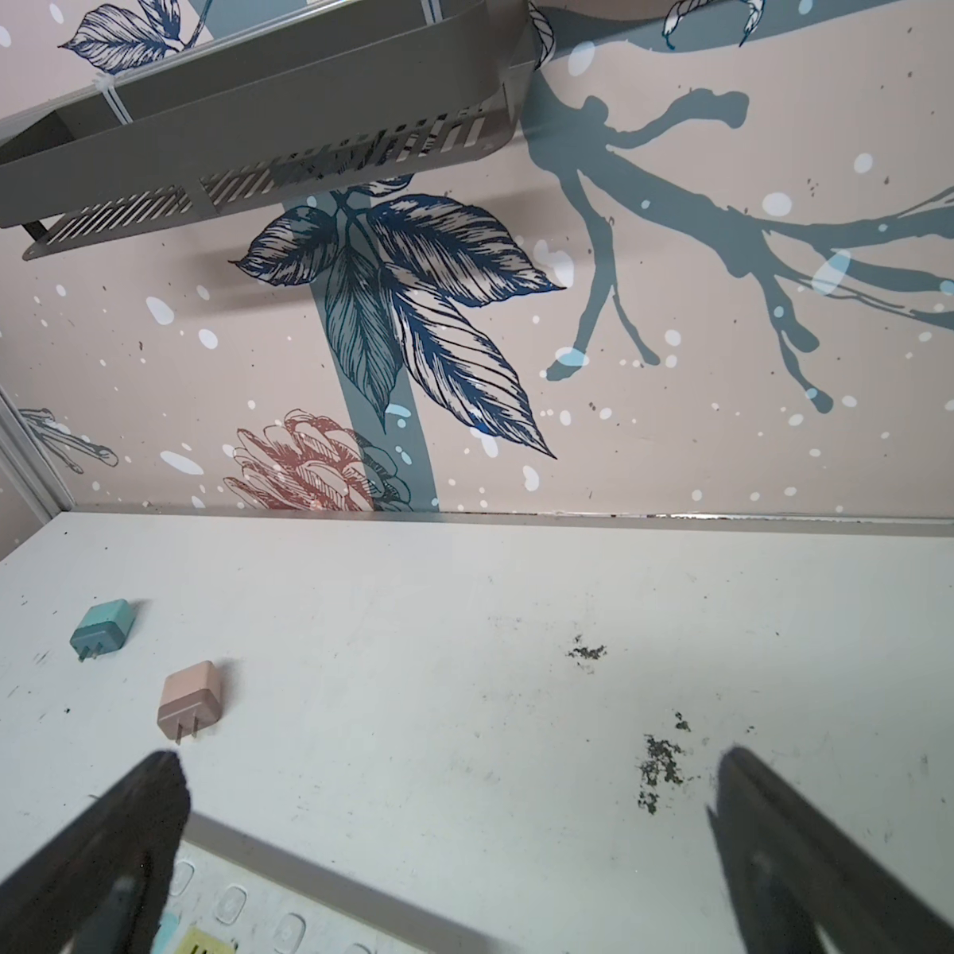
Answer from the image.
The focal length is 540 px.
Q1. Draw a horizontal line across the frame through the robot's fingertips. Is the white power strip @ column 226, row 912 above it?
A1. no

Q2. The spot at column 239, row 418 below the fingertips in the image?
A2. no

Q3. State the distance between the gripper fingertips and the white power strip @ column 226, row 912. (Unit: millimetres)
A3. 297 millimetres

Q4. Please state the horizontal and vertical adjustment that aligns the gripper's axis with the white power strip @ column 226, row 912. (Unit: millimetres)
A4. left: 122 millimetres and down: 251 millimetres

